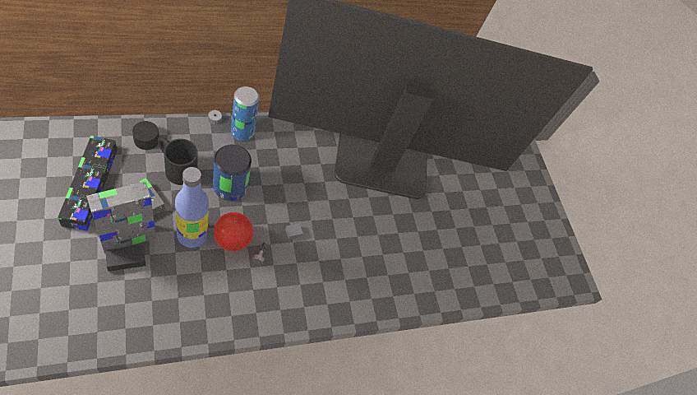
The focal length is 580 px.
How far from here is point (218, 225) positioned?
113.6 cm

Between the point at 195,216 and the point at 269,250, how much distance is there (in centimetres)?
19.9

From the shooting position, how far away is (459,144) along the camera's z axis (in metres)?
1.286

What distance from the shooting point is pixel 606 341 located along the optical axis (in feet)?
7.046

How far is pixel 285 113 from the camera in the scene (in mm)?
1256

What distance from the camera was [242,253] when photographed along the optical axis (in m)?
1.182

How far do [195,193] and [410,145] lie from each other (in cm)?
51.6

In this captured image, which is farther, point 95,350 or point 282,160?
point 282,160

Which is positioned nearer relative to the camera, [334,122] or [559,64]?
[559,64]

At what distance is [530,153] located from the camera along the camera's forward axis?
1502 millimetres

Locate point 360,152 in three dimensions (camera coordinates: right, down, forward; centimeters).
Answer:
(2.8, -10.6, 136.6)

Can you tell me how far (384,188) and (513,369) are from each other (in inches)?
40.91

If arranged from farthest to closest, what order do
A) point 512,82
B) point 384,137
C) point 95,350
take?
1. point 384,137
2. point 512,82
3. point 95,350

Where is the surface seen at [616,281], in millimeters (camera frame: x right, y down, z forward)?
(1067, 332, 2295)

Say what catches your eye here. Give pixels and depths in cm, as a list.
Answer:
- monitor (412, 93): 112.8 cm
- block (293, 231): 121.6 cm
- mug (178, 155): 124.2 cm

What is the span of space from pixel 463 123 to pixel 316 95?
1.040 ft

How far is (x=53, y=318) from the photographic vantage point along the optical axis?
1.037m

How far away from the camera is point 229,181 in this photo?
3.825 ft
